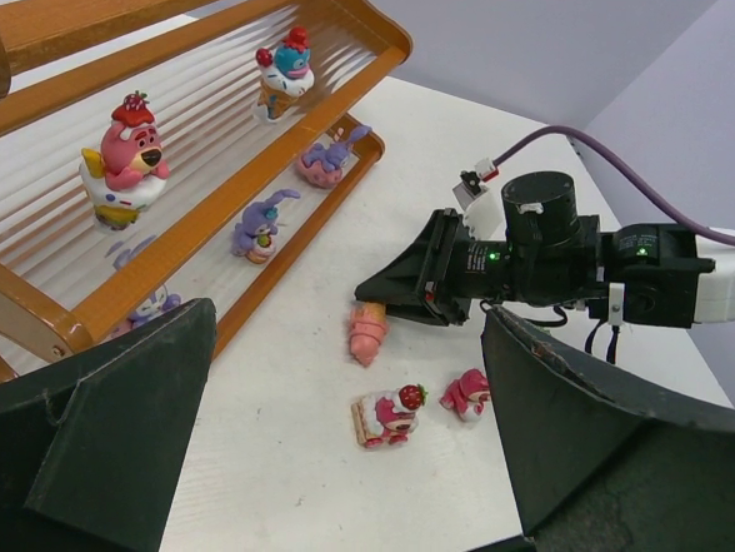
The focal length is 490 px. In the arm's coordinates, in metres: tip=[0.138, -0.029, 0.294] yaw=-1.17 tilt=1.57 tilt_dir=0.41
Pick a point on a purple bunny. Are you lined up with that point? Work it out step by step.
Purple bunny: pixel (259, 217)
Where the gripper would land, going straight down: (174, 506)
Offset right in the picture ≈ 0.007 m
Offset up in the picture ≈ 0.240 m
Picture right, in the arm's axes = (cos(yaw), sin(yaw)) = (cos(-1.17), sin(-1.17)) = (0.390, -0.921)
Picture up, in the arm's axes = (-sin(yaw), cos(yaw)) = (0.921, 0.390)
Move = offset right * picture right + offset up * picture up = 0.007 * (0.390, -0.921) + 0.240 * (0.921, 0.390) = (0.224, 0.087) m
Target = tip + move = (0.138, -0.029) + (0.224, 0.087) = (0.362, 0.058) m
Distance to move = sqrt(0.224^2 + 0.087^2) = 0.240 m
Lined up (within 0.02 m)? 0.240 >= 0.02, so no
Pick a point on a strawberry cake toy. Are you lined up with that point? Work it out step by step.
Strawberry cake toy: pixel (123, 175)
Where the gripper would land, going straight down: (174, 506)
Offset right in the picture ≈ -0.087 m
Offset up in the picture ≈ 0.102 m
Picture right, in the arm's axes = (cos(yaw), sin(yaw)) = (cos(-1.17), sin(-1.17)) = (0.390, -0.921)
Picture up, in the arm's axes = (-sin(yaw), cos(yaw)) = (0.921, 0.390)
Move = offset right * picture right + offset up * picture up = -0.087 * (0.390, -0.921) + 0.102 * (0.921, 0.390) = (0.060, 0.120) m
Target = tip + move = (0.138, -0.029) + (0.060, 0.120) = (0.198, 0.091) m
Distance to move = sqrt(0.060^2 + 0.120^2) = 0.134 m
Lined up (within 0.02 m)? 0.134 >= 0.02, so no
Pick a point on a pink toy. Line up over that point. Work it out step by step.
Pink toy: pixel (468, 394)
Where the gripper would land, going straight down: (174, 506)
Offset right in the picture ≈ 0.248 m
Offset up in the picture ≈ 0.125 m
Picture right, in the arm's axes = (cos(yaw), sin(yaw)) = (cos(-1.17), sin(-1.17)) = (0.390, -0.921)
Picture up, in the arm's axes = (-sin(yaw), cos(yaw)) = (0.921, 0.390)
Move = offset right * picture right + offset up * picture up = 0.248 * (0.390, -0.921) + 0.125 * (0.921, 0.390) = (0.212, -0.180) m
Target = tip + move = (0.138, -0.029) + (0.212, -0.180) = (0.350, -0.209) m
Distance to move = sqrt(0.212^2 + (-0.180)^2) = 0.278 m
Lined up before moving (within 0.02 m)? 0.278 >= 0.02, so no
